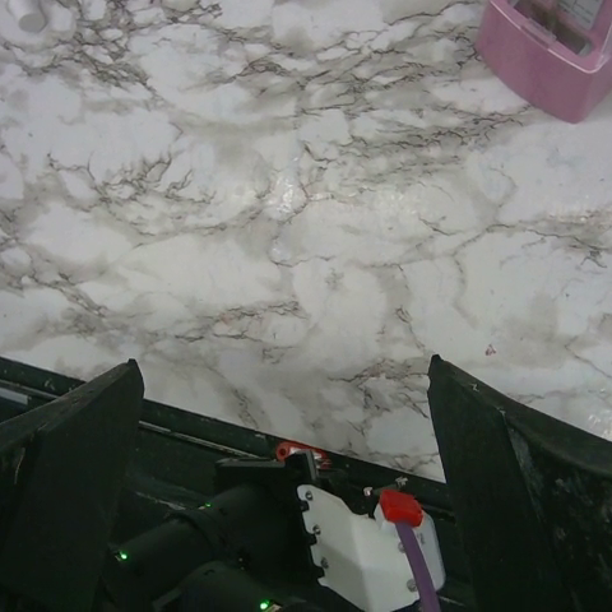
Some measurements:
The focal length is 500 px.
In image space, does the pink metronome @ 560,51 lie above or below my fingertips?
Above
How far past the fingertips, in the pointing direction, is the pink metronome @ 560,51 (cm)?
About 21.0 centimetres
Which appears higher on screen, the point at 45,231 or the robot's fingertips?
The point at 45,231
